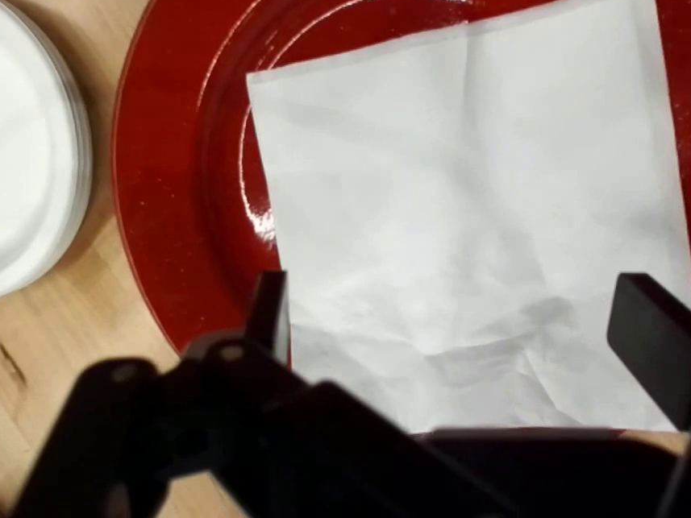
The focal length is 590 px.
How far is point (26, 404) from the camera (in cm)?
32.7
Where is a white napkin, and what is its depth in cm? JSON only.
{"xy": [470, 178], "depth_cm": 24.5}
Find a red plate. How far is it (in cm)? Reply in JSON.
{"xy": [160, 148], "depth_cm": 26.3}
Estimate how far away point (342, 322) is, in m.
0.267
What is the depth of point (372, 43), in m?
0.246
